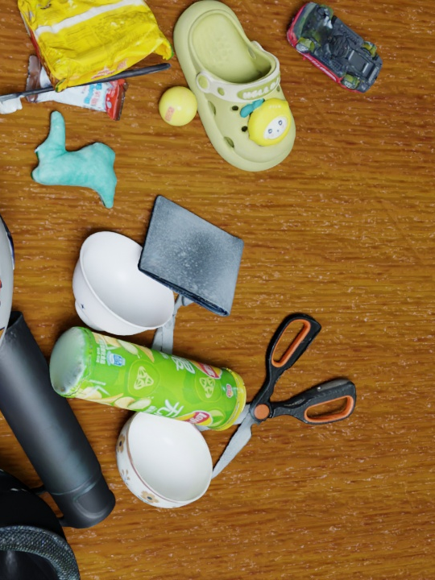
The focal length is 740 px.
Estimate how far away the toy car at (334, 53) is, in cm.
80.5
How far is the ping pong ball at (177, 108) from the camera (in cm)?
76.9
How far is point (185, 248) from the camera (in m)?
0.788
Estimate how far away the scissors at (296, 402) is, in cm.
88.7
